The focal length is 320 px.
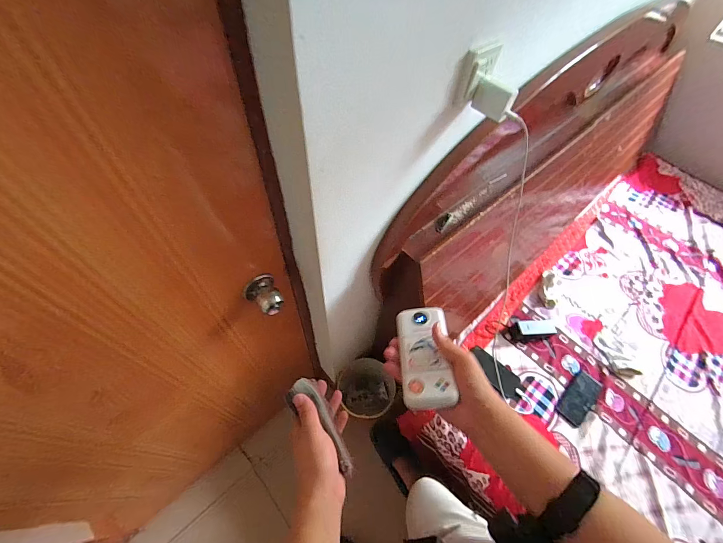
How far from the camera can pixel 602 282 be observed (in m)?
1.192

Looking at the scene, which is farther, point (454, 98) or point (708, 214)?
point (708, 214)

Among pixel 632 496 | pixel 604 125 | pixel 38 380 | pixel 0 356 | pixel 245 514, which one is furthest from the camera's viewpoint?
pixel 245 514

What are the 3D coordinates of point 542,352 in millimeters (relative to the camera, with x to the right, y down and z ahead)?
(581, 260, 1035)

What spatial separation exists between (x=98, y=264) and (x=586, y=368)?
124.9 cm

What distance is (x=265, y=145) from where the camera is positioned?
0.461 meters

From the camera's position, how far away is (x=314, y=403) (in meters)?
0.426

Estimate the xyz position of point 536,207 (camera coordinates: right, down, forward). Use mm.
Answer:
(645, -234, 1186)

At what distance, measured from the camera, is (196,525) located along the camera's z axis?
1.206 metres

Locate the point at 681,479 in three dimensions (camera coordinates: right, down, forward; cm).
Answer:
(86.0, 55.9, 86.7)

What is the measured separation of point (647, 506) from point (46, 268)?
1332 mm

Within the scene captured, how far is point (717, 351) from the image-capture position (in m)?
1.075

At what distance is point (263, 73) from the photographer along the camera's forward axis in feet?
1.300

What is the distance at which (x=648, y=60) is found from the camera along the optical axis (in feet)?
4.386

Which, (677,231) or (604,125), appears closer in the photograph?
(604,125)

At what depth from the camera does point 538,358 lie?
1.018 m

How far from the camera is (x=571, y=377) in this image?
39.46 inches

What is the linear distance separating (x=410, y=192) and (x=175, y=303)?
1.611 feet

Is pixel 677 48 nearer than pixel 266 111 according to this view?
No

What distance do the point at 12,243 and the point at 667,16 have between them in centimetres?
202.5

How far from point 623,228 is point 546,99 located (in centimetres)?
73.3

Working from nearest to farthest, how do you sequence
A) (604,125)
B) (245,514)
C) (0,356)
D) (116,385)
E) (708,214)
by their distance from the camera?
(0,356) < (116,385) < (604,125) < (245,514) < (708,214)

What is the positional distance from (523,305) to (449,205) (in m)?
0.524
